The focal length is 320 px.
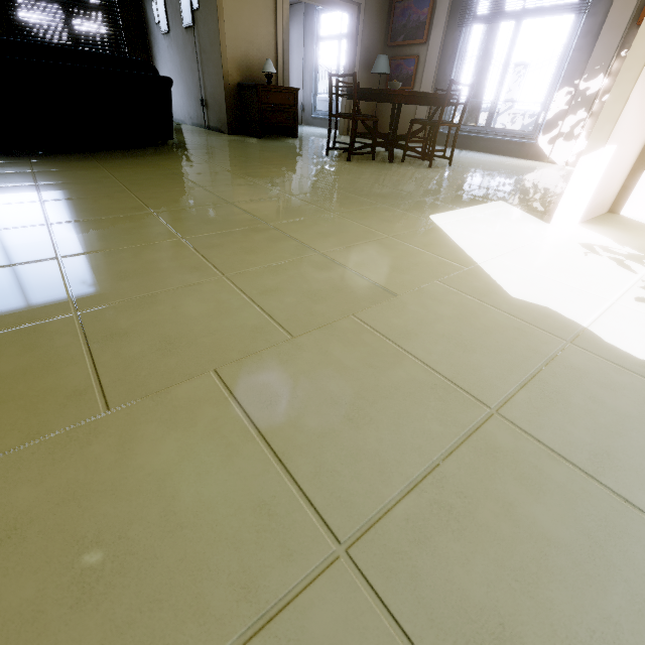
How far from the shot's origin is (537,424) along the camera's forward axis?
77cm

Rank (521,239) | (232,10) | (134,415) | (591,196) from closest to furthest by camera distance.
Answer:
1. (134,415)
2. (521,239)
3. (591,196)
4. (232,10)

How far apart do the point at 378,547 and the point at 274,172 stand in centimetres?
331

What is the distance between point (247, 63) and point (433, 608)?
7396mm

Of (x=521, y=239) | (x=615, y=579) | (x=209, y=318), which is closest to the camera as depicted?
(x=615, y=579)

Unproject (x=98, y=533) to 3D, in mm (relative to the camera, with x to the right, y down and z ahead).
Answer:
(-366, 345, 526)

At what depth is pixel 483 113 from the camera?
492 inches

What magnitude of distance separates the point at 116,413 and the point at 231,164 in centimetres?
334

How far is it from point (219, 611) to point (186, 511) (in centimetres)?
16

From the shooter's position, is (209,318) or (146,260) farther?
(146,260)

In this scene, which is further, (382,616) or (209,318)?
(209,318)

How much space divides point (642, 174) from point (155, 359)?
3.57 m

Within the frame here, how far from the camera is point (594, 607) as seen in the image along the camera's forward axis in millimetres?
488

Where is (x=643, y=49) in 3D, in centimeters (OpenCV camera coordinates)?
(169, -143, 170)

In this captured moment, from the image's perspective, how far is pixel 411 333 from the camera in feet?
3.46

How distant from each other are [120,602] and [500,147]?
24.8 ft

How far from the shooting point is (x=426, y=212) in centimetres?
233

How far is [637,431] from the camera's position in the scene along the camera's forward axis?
0.77 m

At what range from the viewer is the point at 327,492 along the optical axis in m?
0.61

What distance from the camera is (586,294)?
137cm

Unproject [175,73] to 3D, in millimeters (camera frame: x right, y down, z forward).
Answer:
(-3211, -5462, 7062)

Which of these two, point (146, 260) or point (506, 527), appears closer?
point (506, 527)

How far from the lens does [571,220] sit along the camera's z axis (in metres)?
2.20
